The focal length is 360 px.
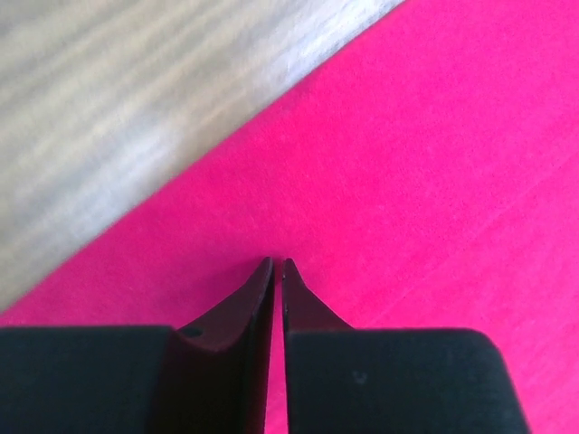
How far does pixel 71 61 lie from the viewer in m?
0.13

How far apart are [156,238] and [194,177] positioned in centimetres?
3.0

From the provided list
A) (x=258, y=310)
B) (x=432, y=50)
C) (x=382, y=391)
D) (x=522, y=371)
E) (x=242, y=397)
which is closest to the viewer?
(x=382, y=391)

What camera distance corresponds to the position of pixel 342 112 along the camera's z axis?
15.0 centimetres

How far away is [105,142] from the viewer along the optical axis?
134 mm

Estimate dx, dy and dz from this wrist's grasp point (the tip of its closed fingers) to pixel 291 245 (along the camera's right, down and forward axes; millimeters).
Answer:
(6, -6, 9)

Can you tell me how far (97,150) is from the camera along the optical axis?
0.13 meters

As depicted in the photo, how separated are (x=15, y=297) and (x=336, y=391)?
0.16 meters

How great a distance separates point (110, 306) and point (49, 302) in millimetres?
23

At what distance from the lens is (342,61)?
14.5 centimetres

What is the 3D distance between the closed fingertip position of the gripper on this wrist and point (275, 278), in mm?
33

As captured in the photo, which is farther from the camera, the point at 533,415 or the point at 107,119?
the point at 533,415

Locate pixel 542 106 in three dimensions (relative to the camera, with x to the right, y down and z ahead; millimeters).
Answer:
(121, -56, 169)

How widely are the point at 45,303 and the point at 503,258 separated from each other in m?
0.22

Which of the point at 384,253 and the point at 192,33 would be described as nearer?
the point at 192,33

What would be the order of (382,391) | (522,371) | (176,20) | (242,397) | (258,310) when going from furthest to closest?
(522,371) > (176,20) > (258,310) > (242,397) > (382,391)

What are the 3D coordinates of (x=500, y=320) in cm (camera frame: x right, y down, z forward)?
(11.7, 5.5, 19.6)

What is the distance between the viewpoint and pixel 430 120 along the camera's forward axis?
0.16 metres

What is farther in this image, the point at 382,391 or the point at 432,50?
the point at 432,50

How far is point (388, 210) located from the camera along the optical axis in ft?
0.54

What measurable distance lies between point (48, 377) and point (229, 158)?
121 mm

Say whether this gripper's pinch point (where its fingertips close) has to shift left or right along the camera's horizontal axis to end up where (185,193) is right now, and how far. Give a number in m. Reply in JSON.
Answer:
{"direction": "left", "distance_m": 0.038}

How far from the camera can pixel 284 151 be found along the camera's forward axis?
149 mm

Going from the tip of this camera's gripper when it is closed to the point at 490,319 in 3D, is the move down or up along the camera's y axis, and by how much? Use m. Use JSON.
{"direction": "down", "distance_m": 0.038}

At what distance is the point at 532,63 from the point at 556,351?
0.17 m

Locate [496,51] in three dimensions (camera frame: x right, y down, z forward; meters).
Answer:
(0.092, -0.077, 0.158)

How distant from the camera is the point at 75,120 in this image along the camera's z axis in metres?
0.13
